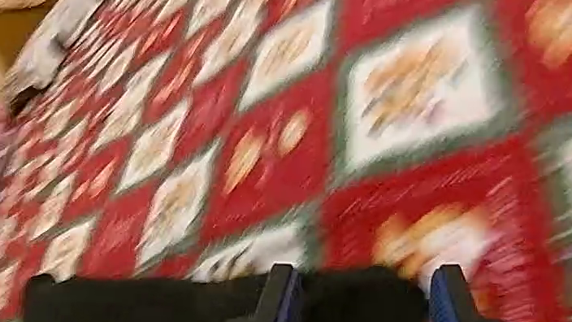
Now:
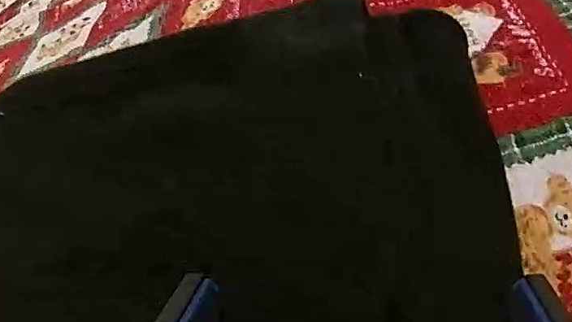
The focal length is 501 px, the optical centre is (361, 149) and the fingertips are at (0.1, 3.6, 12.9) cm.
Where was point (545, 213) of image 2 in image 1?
out of view
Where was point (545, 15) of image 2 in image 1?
[540, 234]
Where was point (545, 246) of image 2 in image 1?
out of view
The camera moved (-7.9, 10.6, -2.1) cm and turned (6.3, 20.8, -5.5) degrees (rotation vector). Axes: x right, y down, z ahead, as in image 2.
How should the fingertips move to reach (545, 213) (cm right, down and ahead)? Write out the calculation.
In image 1: out of view, so can't triangulate
Depth by eye ≈ 14.1 cm
Right of the camera ≈ 5.5 cm
Down from the camera ≈ 1.9 cm
From the fingertips = (right, down, depth) - fingertips = (5.5, 1.9, 14.1) - (0.1, 3.6, 12.9) = (5.4, -1.7, 1.2) cm
Would the fingertips close on that exact spot? no
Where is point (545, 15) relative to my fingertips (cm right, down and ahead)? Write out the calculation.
In image 1: (540, 234)
Lens distortion: large, but it has little effect on this depth
Corrected for the turn = (540, 234) rotated by (-6.3, -20.8, 5.5) degrees = (342, 294)
Parallax in y = 294 - 15 = 279 px
Pixels from centre = 294 - 149 = 145 px
Depth = (focal length × move down - pixels from centre × move ahead) / parallax = (501 × 10.6 - 145 × (-2.1)) / 279 = (5310.6 - (-304.5)) / 279 = 5615.1 / 279 = 20.1 cm
Right of the camera ≈ 8.0 cm
Down from the camera ≈ -5.8 cm
From the fingertips = (right, down, depth) - fingertips = (8.0, -5.8, 20.1) - (0.1, 3.6, 12.9) = (7.9, -9.4, 7.2) cm
Would the fingertips close on that exact spot? no
